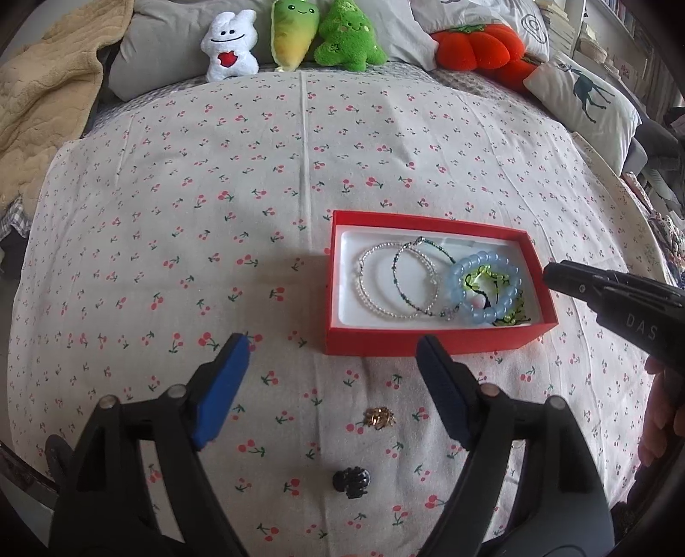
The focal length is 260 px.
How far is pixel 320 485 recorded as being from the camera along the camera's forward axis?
0.438ft

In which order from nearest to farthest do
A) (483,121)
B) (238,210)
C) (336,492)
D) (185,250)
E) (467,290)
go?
1. (336,492)
2. (467,290)
3. (185,250)
4. (238,210)
5. (483,121)

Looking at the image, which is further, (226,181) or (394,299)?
(226,181)

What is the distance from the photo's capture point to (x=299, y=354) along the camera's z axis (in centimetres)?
18.2

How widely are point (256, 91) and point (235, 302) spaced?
1.046ft

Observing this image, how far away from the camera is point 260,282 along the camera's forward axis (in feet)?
0.680

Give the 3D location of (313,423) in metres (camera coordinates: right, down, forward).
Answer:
(-0.012, 0.104, 0.158)

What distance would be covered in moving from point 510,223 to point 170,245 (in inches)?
14.59

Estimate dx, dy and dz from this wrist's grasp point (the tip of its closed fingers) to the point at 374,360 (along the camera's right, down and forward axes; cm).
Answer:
(3.2, 3.2, 5.6)

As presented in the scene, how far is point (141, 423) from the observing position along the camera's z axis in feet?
0.177

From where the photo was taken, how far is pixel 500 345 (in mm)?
173

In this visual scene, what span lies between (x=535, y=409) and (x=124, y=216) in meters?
0.386

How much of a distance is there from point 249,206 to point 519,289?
0.847 ft

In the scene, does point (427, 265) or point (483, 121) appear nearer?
point (427, 265)

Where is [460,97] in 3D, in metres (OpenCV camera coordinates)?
(0.240, -0.320, 0.371)

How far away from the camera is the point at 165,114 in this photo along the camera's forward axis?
298 millimetres

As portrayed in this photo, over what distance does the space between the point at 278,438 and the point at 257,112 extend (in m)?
0.378

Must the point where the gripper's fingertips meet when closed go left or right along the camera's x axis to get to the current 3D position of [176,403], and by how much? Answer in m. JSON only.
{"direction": "left", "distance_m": 0.048}

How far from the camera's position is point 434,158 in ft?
0.997

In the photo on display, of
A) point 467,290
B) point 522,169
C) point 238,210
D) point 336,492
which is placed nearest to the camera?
point 336,492

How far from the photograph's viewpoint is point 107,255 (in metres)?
0.218

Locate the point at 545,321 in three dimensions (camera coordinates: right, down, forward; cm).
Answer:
(16.9, 4.1, 15.4)

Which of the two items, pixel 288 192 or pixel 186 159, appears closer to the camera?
pixel 288 192

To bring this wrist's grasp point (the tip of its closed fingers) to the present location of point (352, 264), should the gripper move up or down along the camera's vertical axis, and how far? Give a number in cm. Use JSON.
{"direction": "up", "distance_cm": 3.8}

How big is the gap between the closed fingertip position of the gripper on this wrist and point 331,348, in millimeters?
42

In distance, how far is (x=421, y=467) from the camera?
0.142 metres

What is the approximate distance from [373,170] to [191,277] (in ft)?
0.700
